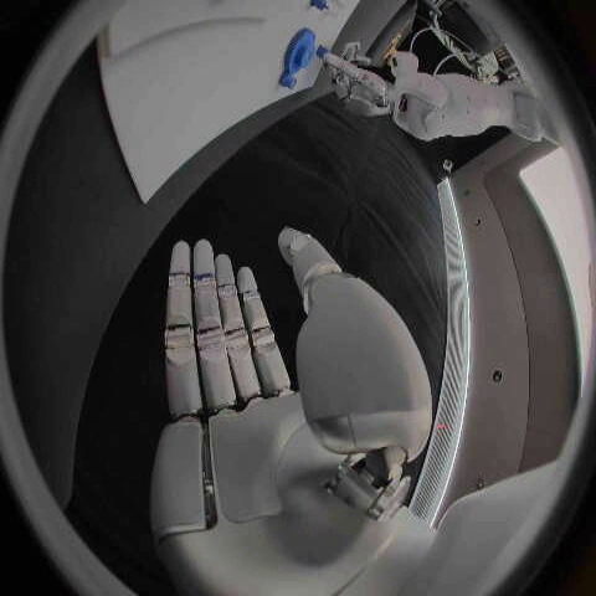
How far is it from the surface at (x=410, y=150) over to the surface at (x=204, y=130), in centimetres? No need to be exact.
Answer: The straight-line distance between the surface at (x=410, y=150) and the surface at (x=204, y=130) is 263cm.
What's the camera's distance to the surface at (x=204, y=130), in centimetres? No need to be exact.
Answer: The camera sees the surface at (x=204, y=130) at a depth of 13cm.
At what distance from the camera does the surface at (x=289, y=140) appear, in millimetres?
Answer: The distance from the camera to the surface at (x=289, y=140) is 738mm.
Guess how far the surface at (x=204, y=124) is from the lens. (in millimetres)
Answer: From the lens, the surface at (x=204, y=124) is about 122mm away.
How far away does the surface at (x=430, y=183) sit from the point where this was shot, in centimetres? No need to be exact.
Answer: The estimated depth of the surface at (x=430, y=183) from the camera is 168cm.
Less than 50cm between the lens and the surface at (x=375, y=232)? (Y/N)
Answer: N
